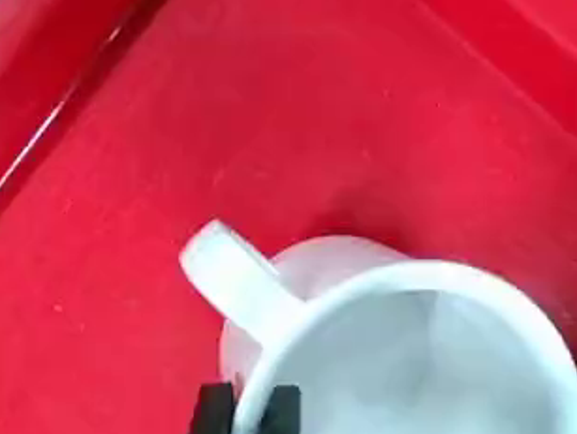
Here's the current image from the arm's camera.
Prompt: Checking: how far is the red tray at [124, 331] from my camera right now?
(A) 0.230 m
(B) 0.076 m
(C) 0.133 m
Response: (A) 0.230 m

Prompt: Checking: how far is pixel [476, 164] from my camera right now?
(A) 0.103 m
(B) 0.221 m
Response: (B) 0.221 m

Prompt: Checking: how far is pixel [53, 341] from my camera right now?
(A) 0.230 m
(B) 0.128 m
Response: (A) 0.230 m

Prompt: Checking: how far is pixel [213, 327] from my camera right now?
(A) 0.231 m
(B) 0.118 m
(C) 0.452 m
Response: (A) 0.231 m

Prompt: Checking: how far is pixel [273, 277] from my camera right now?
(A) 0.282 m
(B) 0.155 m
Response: (B) 0.155 m

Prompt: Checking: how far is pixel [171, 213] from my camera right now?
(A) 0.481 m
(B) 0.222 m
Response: (B) 0.222 m

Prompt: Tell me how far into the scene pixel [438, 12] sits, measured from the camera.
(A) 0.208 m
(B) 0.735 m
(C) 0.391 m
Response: (A) 0.208 m

